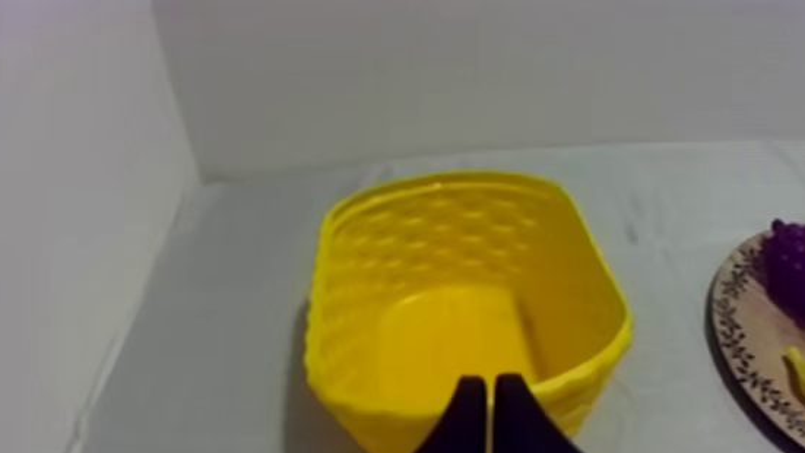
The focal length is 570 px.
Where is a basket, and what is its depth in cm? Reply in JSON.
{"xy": [422, 219], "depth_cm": 47.7}
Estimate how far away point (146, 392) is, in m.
0.440
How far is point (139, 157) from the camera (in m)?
0.551
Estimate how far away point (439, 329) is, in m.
0.481
